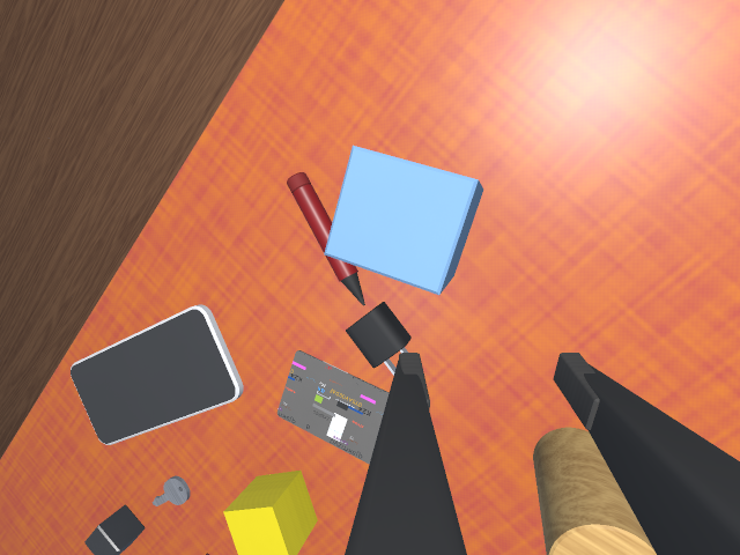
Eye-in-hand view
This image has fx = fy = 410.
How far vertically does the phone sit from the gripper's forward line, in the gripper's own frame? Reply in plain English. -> The vertical component of the phone's offset from the gripper axis, in the wrist image, is 12.8 cm down.
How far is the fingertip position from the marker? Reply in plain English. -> Measured at the fingertips, my distance to the marker is 15.6 cm.
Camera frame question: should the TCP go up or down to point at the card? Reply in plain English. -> For the jaws to point directly at the card, the camera frame direction is down.
